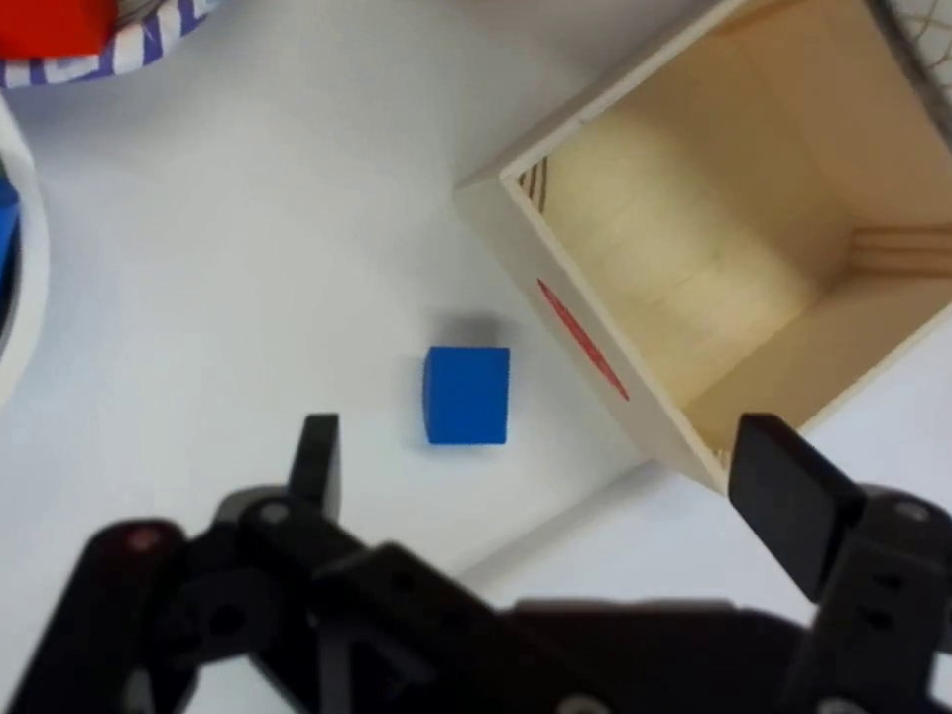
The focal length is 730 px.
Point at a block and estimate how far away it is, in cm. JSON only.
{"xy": [466, 396], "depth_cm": 26.8}
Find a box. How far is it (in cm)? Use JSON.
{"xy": [734, 228], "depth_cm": 29.1}
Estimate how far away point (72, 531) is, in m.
0.272
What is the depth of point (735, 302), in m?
0.294
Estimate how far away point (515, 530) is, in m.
0.297
